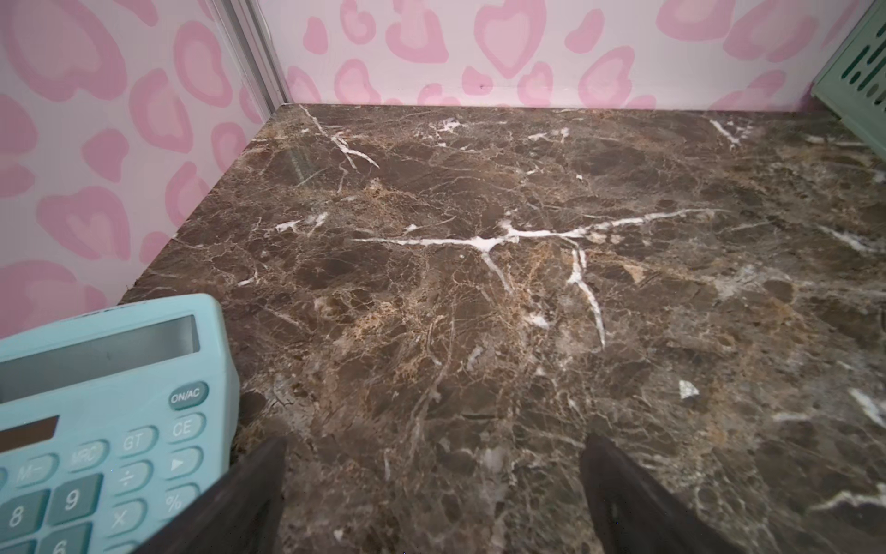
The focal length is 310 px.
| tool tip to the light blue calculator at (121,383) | 6 inches. |
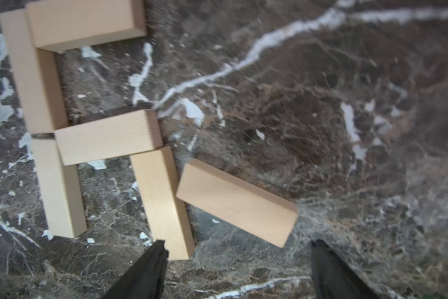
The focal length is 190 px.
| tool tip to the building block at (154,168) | 4 inches. |
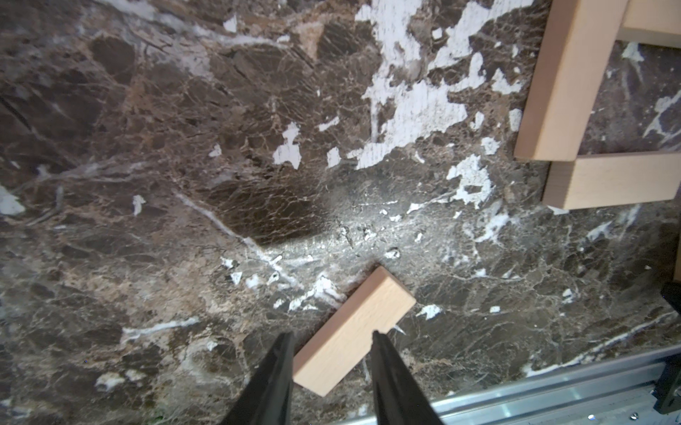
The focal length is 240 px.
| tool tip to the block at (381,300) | 2 inches. |
